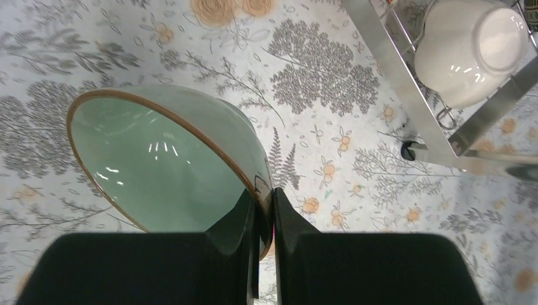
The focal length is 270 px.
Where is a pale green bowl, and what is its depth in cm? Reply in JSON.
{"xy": [169, 150], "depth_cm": 17.4}
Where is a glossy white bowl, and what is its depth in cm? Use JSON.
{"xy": [471, 50], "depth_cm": 21.7}
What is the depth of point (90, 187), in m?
0.24
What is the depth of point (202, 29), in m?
0.25
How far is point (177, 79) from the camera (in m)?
0.25
